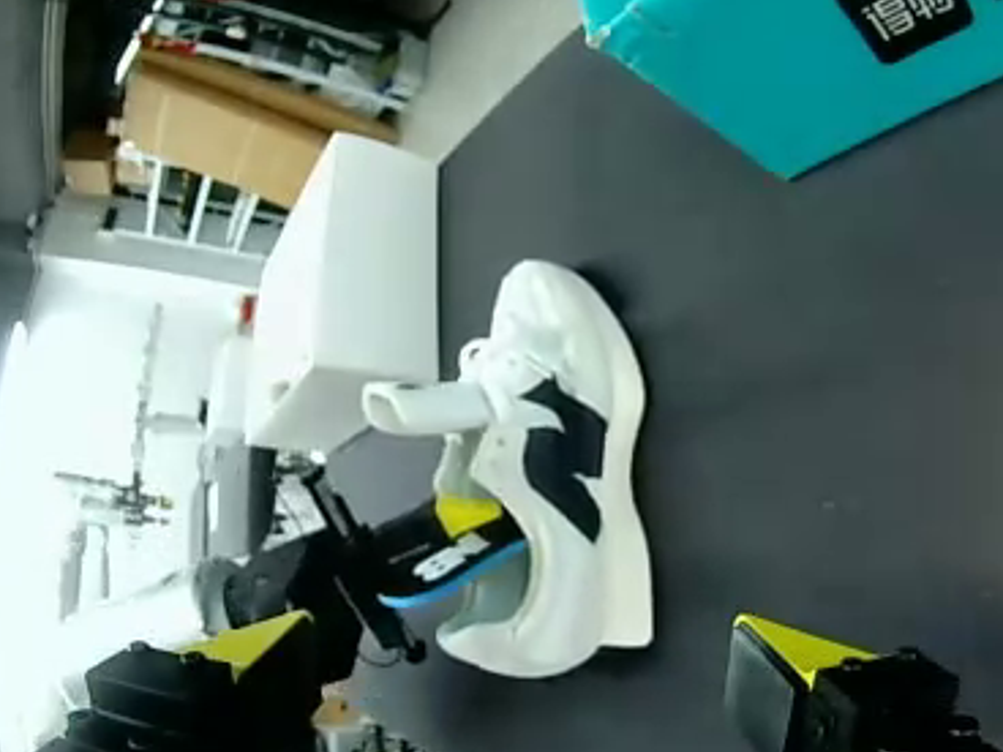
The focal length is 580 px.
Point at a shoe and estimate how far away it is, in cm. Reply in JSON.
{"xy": [538, 420], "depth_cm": 34.3}
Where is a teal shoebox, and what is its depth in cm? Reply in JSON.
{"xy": [824, 58], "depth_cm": 19.9}
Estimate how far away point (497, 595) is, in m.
0.35
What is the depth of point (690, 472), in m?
0.34
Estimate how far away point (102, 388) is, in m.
3.81
